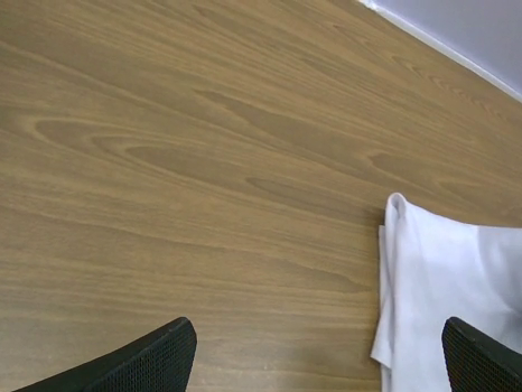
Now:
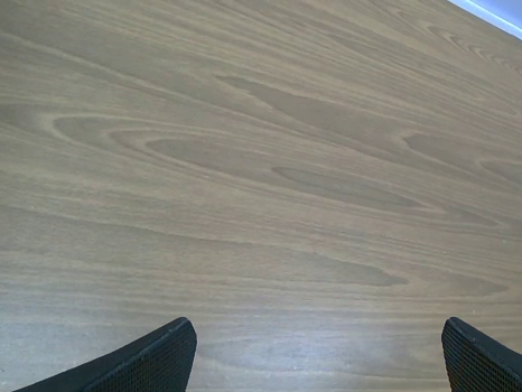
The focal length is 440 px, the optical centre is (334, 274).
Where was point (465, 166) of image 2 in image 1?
[425, 185]
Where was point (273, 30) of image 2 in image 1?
[249, 51]
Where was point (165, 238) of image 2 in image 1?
[142, 239]
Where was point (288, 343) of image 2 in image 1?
[259, 343]
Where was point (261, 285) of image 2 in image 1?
[234, 287]
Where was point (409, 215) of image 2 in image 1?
[374, 228]
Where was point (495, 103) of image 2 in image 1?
[453, 129]
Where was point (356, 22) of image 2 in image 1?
[327, 49]
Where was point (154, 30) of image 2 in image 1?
[135, 44]
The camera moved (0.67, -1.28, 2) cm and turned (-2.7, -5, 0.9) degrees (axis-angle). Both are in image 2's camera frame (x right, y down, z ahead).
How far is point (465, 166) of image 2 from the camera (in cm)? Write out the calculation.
In image 1: (425, 185)
Lens distortion: small
Corrected for the turn = (425, 185) rotated by (2.7, 5, -0.9) degrees = (465, 159)
Parallax in y = 159 - 166 = -7 px, too small to triangulate
Depth: about 47.9 cm
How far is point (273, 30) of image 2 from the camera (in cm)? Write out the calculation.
In image 1: (249, 51)
Lens distortion: small
Corrected for the turn = (249, 51) rotated by (2.7, 5, -0.9) degrees = (283, 29)
Parallax in x = 283 - 273 = 10 px
Pixels from centre = 283 - 334 = -51 px
Depth = (focal length * move right - pixels from centre * move ahead) / parallax = (440 * 0.67 - (-51) * 2) / 10 = (294.8 - (-102)) / 10 = 396.8 / 10 = 39.7 cm
